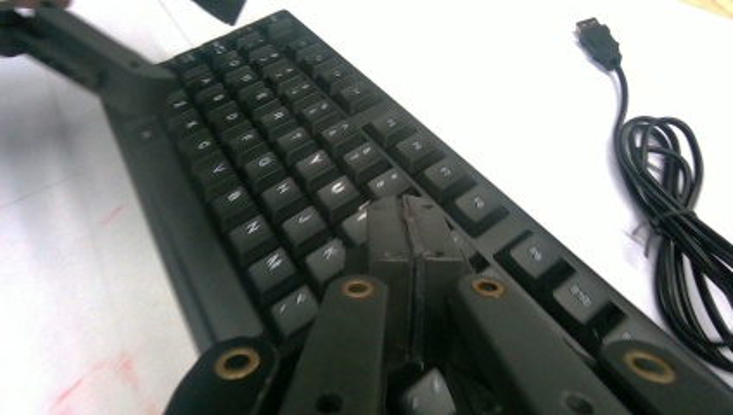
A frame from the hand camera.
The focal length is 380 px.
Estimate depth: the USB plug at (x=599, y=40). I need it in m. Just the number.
0.228
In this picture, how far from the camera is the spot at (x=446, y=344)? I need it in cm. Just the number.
8.1
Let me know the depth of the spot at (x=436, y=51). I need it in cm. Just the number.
24.1
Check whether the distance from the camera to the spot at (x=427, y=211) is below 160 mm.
Yes.
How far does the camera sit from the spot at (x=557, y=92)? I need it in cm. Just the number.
21.4
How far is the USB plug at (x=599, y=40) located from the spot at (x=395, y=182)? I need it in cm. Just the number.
17.5
